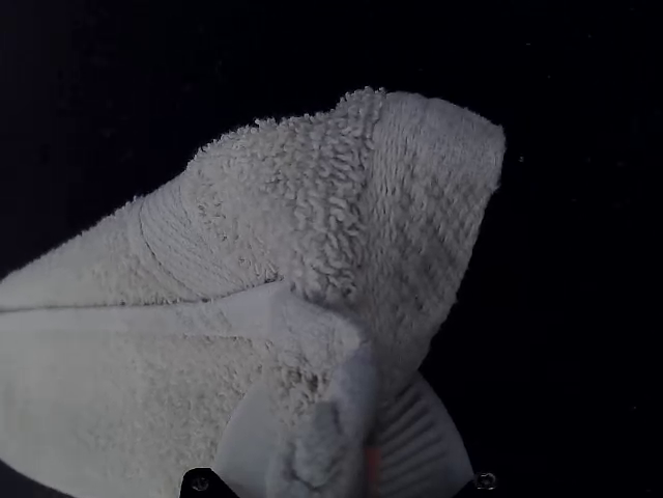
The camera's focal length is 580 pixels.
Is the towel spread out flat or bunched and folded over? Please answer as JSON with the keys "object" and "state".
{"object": "towel", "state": "bunched and folded over"}

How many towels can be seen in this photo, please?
There is one towel in the photo.

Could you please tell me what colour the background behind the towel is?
The background is black, or very nearly so.

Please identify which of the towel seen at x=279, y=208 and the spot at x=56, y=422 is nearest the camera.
towel seen at x=279, y=208

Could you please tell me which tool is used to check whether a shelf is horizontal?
A spirit level

